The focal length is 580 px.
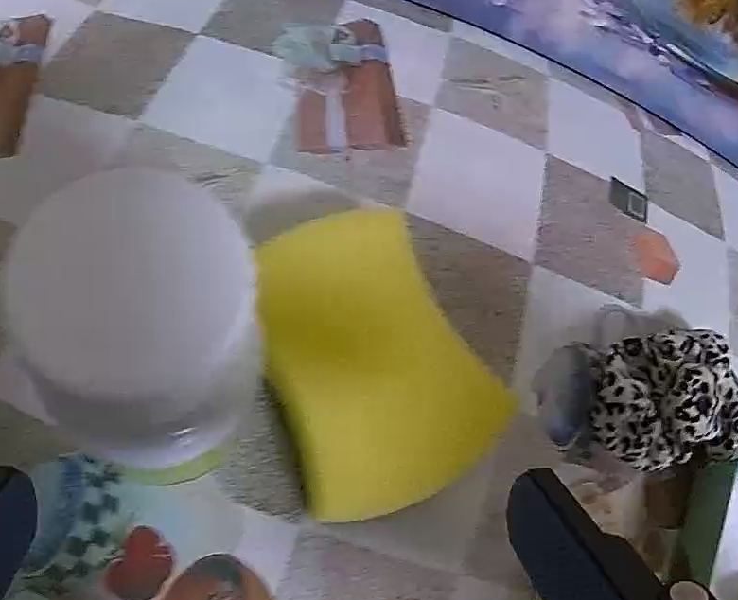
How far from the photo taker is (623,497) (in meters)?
0.215

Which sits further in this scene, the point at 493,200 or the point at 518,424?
the point at 493,200

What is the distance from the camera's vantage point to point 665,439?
0.205m

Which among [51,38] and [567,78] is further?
[567,78]

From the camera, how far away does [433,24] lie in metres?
0.306

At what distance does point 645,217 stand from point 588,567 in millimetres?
240

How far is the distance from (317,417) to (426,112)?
0.168 meters

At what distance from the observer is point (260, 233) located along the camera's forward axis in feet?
0.737

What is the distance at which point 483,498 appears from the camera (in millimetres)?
202

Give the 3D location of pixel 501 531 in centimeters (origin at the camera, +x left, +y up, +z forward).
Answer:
(-5.1, -8.4, 19.9)

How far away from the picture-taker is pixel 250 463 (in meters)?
0.188

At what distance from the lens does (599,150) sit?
0.291 m

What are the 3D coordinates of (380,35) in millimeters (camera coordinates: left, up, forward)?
(-11, 142, 291)

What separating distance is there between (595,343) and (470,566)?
10.9 centimetres

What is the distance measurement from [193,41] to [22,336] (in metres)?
0.222

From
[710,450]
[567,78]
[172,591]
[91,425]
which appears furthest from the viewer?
[567,78]

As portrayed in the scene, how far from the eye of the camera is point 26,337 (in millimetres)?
89
